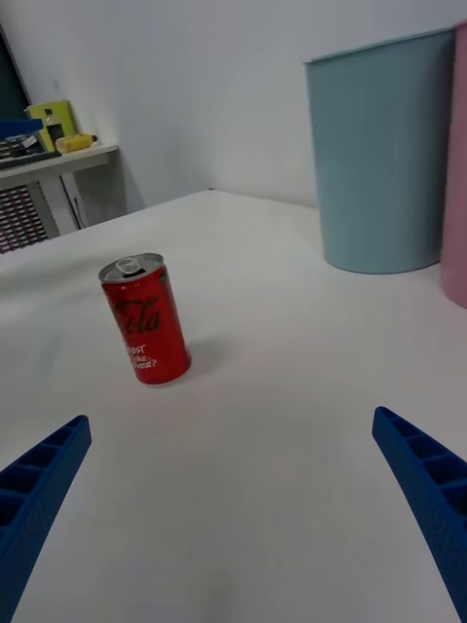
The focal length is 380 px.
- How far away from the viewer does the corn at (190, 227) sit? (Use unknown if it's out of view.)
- unknown
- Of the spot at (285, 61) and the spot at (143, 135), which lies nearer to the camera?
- the spot at (285, 61)
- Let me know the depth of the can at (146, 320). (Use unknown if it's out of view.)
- 29.4cm
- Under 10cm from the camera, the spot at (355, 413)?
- no
